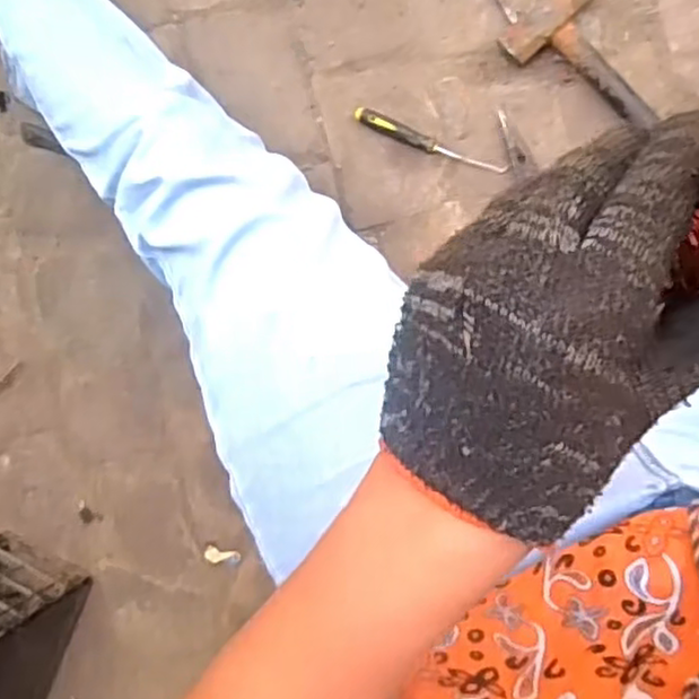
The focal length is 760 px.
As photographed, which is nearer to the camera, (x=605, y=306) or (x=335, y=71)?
(x=605, y=306)

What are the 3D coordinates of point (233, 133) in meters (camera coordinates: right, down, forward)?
(-0.090, -0.167, 0.576)

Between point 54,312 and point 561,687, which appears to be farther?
point 54,312

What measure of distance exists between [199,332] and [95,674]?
0.532m

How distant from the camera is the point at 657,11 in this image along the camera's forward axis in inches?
28.38

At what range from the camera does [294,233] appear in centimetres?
51.5

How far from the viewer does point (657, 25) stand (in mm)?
724

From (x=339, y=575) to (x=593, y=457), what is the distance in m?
0.097

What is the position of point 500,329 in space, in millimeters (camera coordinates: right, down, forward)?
(42, -6, 209)

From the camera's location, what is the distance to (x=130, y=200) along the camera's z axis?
1.825 feet

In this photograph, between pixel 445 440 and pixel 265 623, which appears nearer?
pixel 445 440

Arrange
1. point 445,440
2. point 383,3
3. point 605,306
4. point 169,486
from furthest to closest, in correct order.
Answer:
point 169,486
point 383,3
point 445,440
point 605,306

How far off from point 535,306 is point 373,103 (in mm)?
607

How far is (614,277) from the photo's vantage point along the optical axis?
0.663ft

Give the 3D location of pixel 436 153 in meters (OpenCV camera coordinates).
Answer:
(0.088, -0.198, 0.750)

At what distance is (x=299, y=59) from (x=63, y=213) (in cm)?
30.9

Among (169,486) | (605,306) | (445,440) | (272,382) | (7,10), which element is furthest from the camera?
(169,486)

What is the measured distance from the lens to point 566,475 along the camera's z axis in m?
0.219

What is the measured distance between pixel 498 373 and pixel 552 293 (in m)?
0.027

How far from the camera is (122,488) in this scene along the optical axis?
2.772 ft

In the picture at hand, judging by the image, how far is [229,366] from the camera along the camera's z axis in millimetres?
512

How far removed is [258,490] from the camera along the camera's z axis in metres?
0.505

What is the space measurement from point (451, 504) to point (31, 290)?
2.385 feet
